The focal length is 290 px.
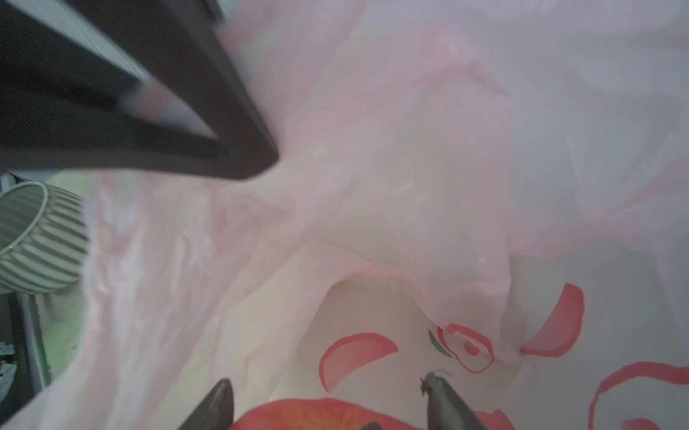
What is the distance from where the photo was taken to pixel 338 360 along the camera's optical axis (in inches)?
8.93

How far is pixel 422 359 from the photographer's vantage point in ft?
0.726

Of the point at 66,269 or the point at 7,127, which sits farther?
the point at 66,269

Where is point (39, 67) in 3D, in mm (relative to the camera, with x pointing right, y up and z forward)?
(-57, 26, 51)

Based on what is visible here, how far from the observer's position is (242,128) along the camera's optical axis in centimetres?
6.8

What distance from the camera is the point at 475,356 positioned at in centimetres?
21.6

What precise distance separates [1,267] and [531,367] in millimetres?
437

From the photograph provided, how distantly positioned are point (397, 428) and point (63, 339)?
357mm

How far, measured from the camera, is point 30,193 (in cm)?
26.8

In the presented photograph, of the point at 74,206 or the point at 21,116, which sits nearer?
the point at 21,116

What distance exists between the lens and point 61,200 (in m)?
0.268

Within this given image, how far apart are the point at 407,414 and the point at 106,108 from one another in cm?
23.3

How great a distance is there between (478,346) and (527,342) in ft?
0.118

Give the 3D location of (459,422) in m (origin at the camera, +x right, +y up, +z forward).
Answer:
(0.029, -0.049, 0.072)

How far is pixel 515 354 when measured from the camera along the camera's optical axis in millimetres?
213

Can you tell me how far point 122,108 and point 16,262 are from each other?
12.02 inches

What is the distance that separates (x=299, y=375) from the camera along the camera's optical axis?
0.224 meters

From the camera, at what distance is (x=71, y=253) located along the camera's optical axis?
0.873 ft

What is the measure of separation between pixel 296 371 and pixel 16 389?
0.844ft

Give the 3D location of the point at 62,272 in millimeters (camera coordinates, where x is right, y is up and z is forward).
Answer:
(-273, -52, 265)

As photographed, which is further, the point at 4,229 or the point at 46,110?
the point at 4,229
